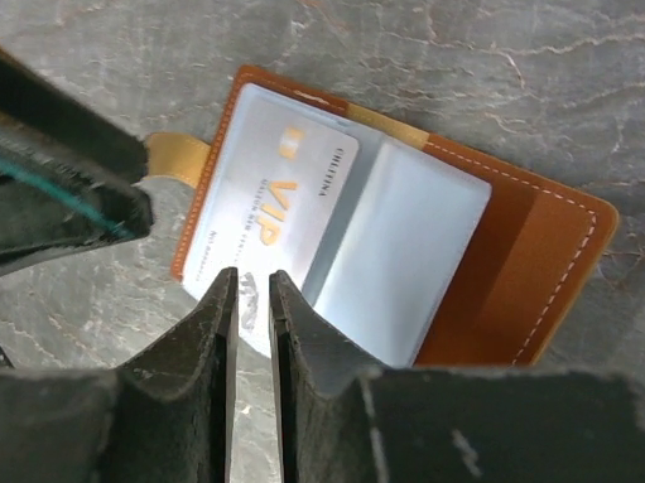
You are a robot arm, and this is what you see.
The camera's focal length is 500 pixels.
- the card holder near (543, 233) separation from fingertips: 8.6 cm.
